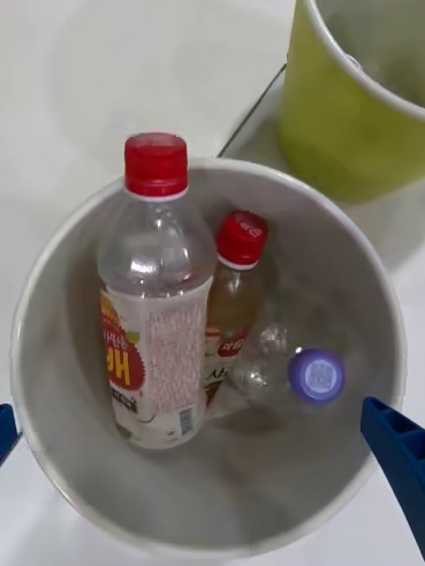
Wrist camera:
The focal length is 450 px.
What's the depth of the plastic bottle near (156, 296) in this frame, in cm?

~23.2 cm

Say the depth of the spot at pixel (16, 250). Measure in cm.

~46.2 cm

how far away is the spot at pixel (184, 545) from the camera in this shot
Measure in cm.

~23.0 cm

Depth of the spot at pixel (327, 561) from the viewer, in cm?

~44.0 cm

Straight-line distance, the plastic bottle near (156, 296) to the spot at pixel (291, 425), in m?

~0.154 m

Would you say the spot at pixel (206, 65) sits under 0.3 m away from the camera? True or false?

false

